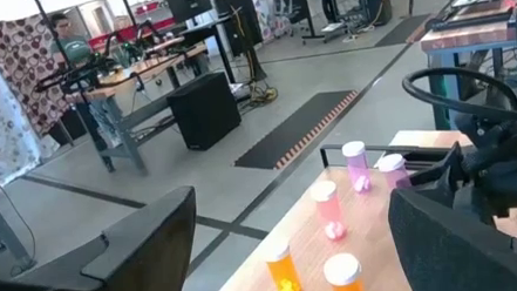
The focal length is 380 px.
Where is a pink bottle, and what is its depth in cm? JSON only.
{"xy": [325, 188], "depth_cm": 40.6}
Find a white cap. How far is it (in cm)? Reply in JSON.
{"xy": [342, 265], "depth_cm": 29.6}
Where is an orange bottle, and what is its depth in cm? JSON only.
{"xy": [280, 264], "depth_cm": 33.7}
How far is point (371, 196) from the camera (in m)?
0.464
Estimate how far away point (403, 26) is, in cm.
536.3
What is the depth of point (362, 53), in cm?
487.3
